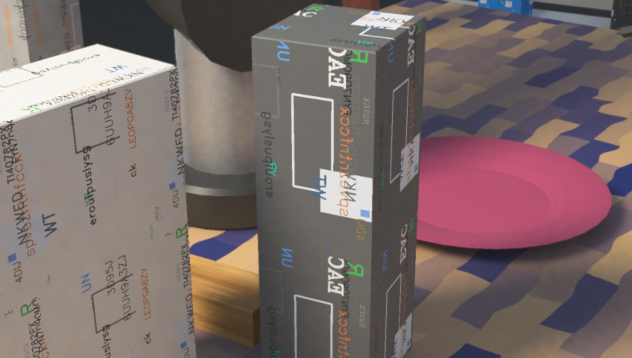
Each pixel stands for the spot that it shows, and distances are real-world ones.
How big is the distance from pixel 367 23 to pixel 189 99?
267mm

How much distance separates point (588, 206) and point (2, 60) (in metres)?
0.474

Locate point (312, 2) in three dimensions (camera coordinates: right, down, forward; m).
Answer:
(-0.002, -0.126, 0.703)

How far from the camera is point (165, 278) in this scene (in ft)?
1.691

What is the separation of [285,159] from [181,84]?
26.4 centimetres

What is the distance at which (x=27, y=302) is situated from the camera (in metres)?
0.446

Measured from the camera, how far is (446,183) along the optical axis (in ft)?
2.661

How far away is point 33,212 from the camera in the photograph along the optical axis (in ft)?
1.430

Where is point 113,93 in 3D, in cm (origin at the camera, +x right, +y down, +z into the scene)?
(-9.4, -4.0, 45.4)

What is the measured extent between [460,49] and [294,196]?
702 millimetres

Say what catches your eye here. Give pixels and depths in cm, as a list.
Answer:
- box (337, 180): 49.3 cm

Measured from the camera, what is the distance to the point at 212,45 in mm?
683

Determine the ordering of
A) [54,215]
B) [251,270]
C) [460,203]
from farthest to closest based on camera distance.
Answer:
[460,203]
[251,270]
[54,215]

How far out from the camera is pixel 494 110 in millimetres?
980

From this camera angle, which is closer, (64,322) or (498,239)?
(64,322)

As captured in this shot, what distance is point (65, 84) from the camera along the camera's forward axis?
0.456 meters

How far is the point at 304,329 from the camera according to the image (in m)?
0.540

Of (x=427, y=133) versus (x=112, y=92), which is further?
(x=427, y=133)
